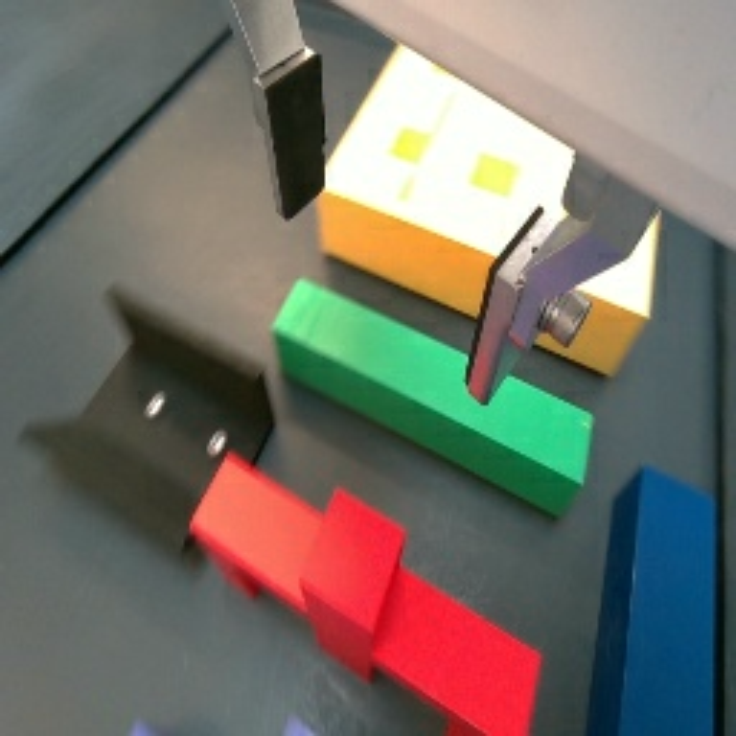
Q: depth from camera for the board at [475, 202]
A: 32cm
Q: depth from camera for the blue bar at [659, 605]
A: 22cm
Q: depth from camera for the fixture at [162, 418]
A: 30cm
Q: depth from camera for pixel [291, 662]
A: 24cm
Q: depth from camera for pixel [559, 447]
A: 26cm
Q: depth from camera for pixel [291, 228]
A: 39cm
